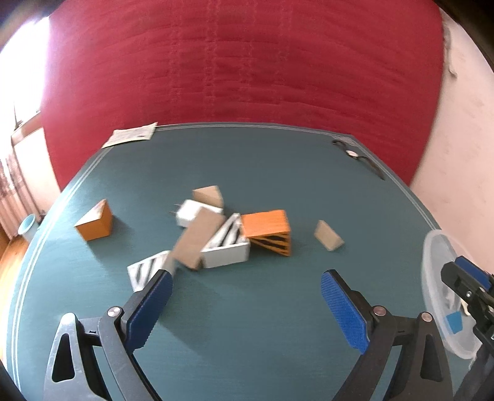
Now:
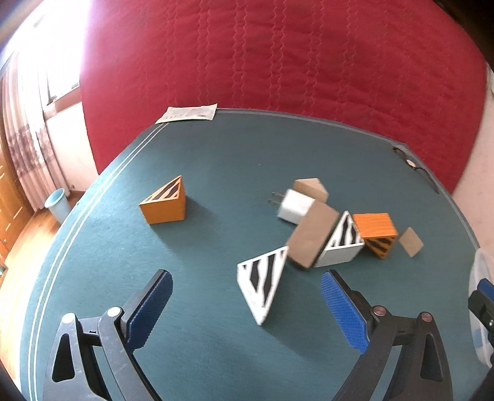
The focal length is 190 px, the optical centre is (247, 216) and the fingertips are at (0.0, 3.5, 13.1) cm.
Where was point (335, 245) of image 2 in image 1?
[212, 247]
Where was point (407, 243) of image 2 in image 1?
[323, 237]
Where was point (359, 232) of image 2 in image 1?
[244, 232]
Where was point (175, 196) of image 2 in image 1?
[99, 216]
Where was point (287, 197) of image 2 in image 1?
[184, 207]
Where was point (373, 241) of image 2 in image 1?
[260, 239]
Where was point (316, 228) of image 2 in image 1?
[199, 232]
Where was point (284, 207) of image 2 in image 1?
[179, 216]
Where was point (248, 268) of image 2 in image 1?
[135, 269]
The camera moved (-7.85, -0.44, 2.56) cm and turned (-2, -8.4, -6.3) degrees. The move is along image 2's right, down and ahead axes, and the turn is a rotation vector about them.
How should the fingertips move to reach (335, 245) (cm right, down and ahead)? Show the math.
Same point in image 1: (212, 247)
Lens distortion: too large to triangulate
Estimated depth ≈ 14.1 cm
Right of the camera ≈ 7.1 cm
Down from the camera ≈ 2.4 cm
Offset = (right, down, depth) − fingertips = (7.1, 2.4, 14.1) − (0.0, 3.5, 13.1) = (7.1, -1.1, 1.0) cm
Between the fingers? no
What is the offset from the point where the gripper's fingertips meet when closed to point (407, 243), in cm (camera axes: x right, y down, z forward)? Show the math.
Same point in image 1: (323, 237)
Lens distortion: too large to triangulate
Estimated depth ≈ 16.8 cm
Right of the camera ≈ 19.4 cm
Down from the camera ≈ 3.4 cm
Offset = (right, down, depth) − fingertips = (19.4, 3.4, 16.8) − (0.0, 3.5, 13.1) = (19.4, -0.1, 3.7) cm
Between the fingers? no
